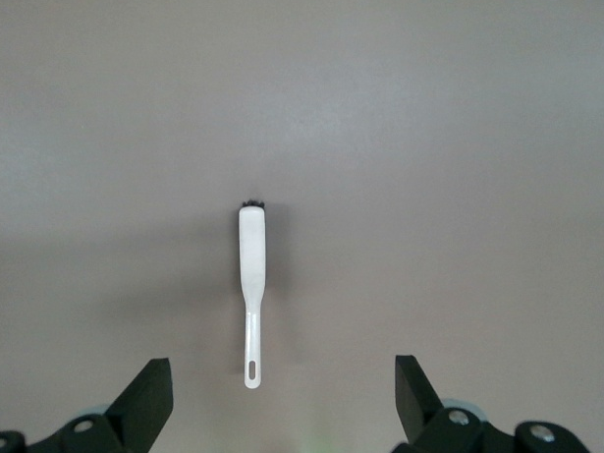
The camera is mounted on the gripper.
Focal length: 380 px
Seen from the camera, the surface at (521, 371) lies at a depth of 27.4 in.
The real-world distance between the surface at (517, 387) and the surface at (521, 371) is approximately 1.3 in.
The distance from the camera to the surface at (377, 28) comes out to 22.5 in.
